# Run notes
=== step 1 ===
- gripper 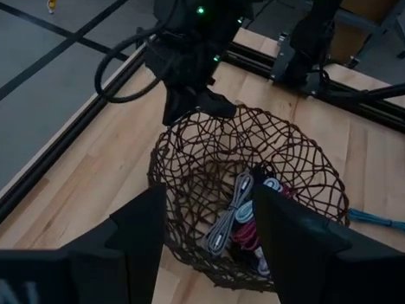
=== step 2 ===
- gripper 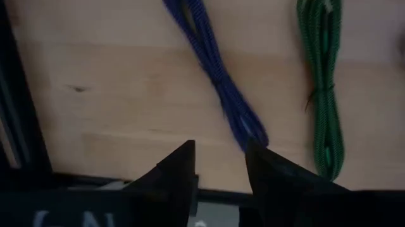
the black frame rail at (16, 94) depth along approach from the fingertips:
113 millimeters
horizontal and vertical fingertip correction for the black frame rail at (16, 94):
211 millimeters left, then 2 millimeters up
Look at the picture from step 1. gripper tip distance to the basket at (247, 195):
402 millimeters
